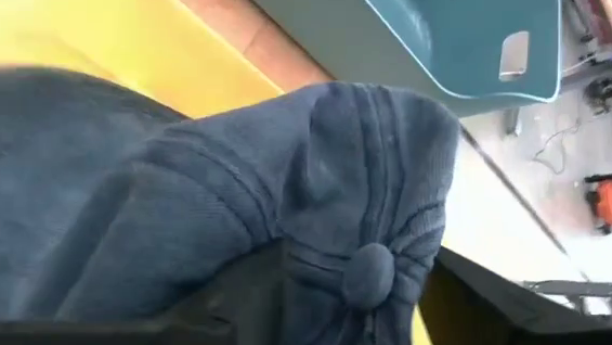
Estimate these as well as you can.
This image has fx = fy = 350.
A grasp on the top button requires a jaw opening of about 0.011 m.
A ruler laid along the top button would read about 0.016 m.
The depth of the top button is 0.084 m.
